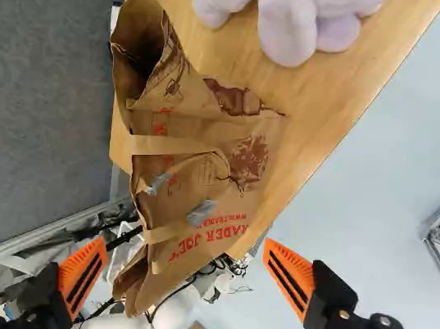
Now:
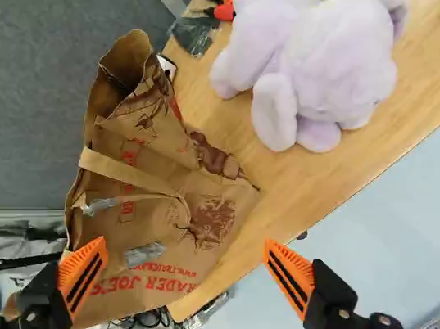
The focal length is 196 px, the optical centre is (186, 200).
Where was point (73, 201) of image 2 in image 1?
[134, 188]
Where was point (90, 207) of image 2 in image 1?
[153, 187]
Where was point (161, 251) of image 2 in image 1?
[214, 205]
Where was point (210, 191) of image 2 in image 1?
[238, 135]
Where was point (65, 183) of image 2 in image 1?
[85, 182]
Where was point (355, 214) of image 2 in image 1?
[373, 107]
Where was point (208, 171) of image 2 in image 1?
[231, 115]
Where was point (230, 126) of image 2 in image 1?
[232, 58]
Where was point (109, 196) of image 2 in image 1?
[161, 172]
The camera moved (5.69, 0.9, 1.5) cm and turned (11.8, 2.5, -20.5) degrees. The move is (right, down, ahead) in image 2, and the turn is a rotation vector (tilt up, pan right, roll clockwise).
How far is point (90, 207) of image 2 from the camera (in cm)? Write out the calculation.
In image 1: (153, 187)
Lens distortion: small
Corrected for the turn = (153, 187) rotated by (-11.8, -2.5, 20.5) degrees = (144, 214)
Shift in x = 144 - 90 = 54 px
Pixels from centre = 144 - 186 = -42 px
Depth = (focal length * move right - pixels from centre * move ahead) / shift = (196 * 5.69 - (-42) * 1.5) / 54 = (1115.24 - (-63)) / 54 = 1178.24 / 54 = 21.8 cm
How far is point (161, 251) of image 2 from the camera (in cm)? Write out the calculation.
In image 1: (214, 205)
Lens distortion: small
Corrected for the turn = (214, 205) rotated by (-11.8, -2.5, 20.5) degrees = (195, 254)
Shift in x = 195 - 161 = 34 px
Pixels from centre = 195 - 186 = 9 px
Depth = (focal length * move right - pixels from centre * move ahead) / shift = (196 * 5.69 - 9 * 1.5) / 34 = (1115.24 - 13.5) / 34 = 1101.74 / 34 = 32.4 cm
